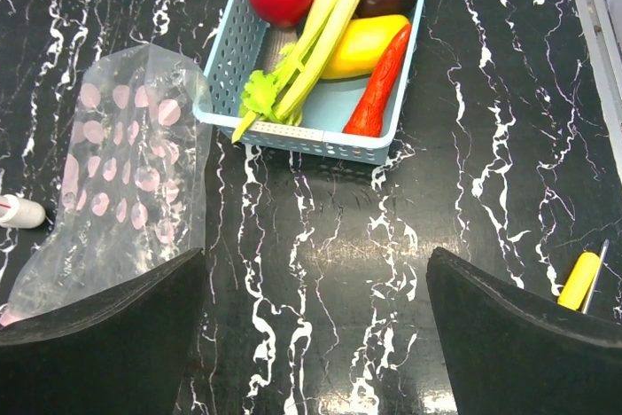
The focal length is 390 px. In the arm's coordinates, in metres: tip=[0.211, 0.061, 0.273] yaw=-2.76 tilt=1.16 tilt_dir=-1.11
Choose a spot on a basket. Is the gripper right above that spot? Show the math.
Basket: at (299, 136)
Spot straight below the gripper: (361, 294)
Gap right in the picture: about -0.048 m
Gap up in the picture: about 0.143 m
Picture right, in the arm's axes = (cos(yaw), sin(yaw)) = (cos(-2.76), sin(-2.76)) = (-0.928, -0.372)
Picture up, in the arm's axes = (-sin(yaw), cos(yaw)) = (0.372, -0.928)
Move = gap right * picture right + gap up * picture up = -0.048 * (-0.928, -0.372) + 0.143 * (0.372, -0.928) = (0.098, -0.115) m
Goal = tip + move = (0.211, 0.061) + (0.098, -0.115) = (0.309, -0.054) m
Distance to move = sqrt(0.098^2 + (-0.115)^2) = 0.151 m
Lined up (within 0.02 m)? 0.151 >= 0.02, so no
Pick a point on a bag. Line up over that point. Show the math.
Bag: at (121, 193)
Spot straight below the gripper: (361, 294)
Gap right in the picture: about -0.244 m
Gap up in the picture: about 0.103 m
Picture right, in the arm's axes = (cos(yaw), sin(yaw)) = (cos(-2.76), sin(-2.76)) = (-0.928, -0.372)
Picture up, in the arm's axes = (-sin(yaw), cos(yaw)) = (0.372, -0.928)
Move = gap right * picture right + gap up * picture up = -0.244 * (-0.928, -0.372) + 0.103 * (0.372, -0.928) = (0.265, -0.005) m
Goal = tip + move = (0.211, 0.061) + (0.265, -0.005) = (0.476, 0.056) m
Distance to move = sqrt(0.265^2 + (-0.005)^2) = 0.265 m
Lined up before the move (within 0.02 m)? 0.265 >= 0.02, so no
